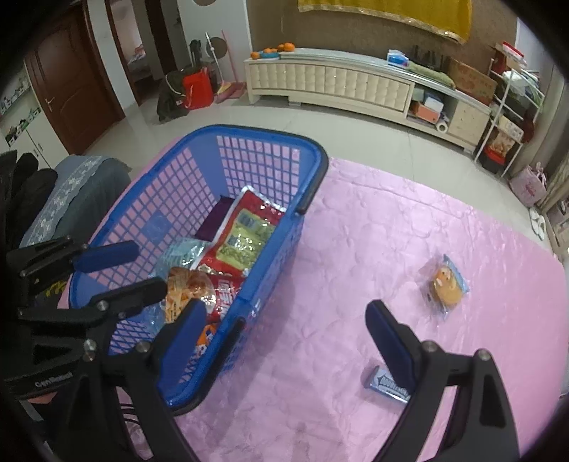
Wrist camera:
Q1. How far from the camera would you say the gum pack is? Answer in a sentence. (Use n/a if it's out of view.)
A1. Relative to the camera, the gum pack sits at a depth of 17.3 centimetres.

Q2. Is the surface at (178, 251) less than 45 centimetres out from the lens? (yes/no)
A2. Yes

Q3. How far off is the surface at (185, 180) from whoever took this picture? Answer in a sentence.
A3. The camera is separated from the surface at (185, 180) by 24.7 centimetres.

